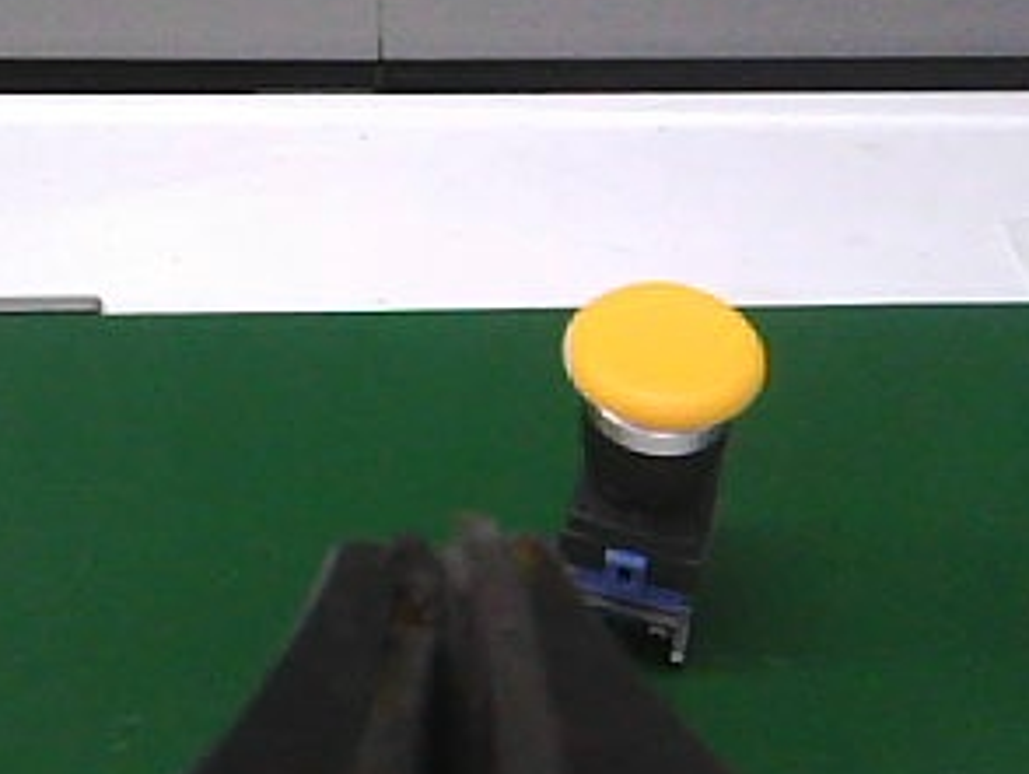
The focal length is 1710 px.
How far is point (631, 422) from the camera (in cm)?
32.9
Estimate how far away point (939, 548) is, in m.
0.387
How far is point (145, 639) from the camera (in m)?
0.363
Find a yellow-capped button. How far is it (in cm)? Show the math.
Pixel: (663, 355)
Edges: (565, 357), (764, 357)
Size in pixels = 764 - 565 = 199 px
Physical size ≈ 3.9 cm
Distance = focal length * physical size / size in pixels = 1710 * 3.9 / 199 = 33.5 cm
